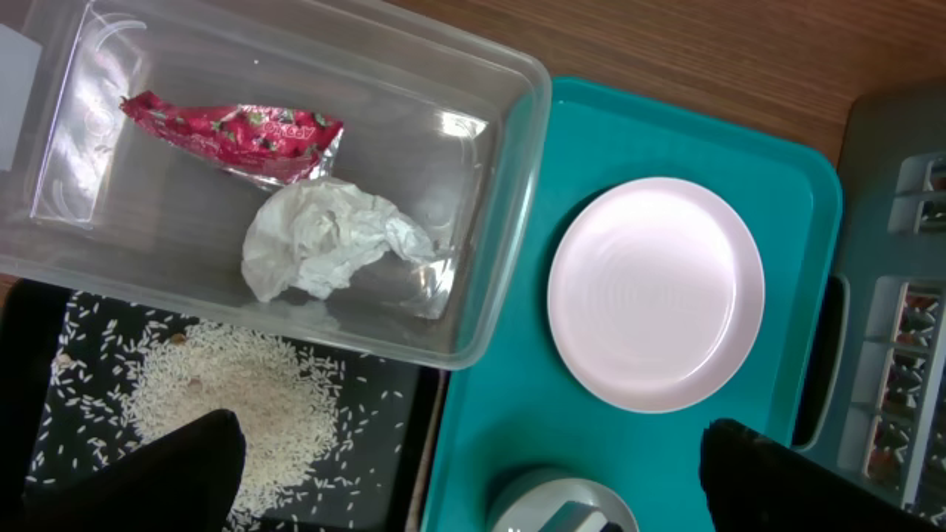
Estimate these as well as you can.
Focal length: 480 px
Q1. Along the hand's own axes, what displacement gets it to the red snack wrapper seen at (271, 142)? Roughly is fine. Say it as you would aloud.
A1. Five inches left, zero inches up, ten inches forward

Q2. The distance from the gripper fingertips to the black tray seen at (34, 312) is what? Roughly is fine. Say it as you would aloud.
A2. Fifteen inches

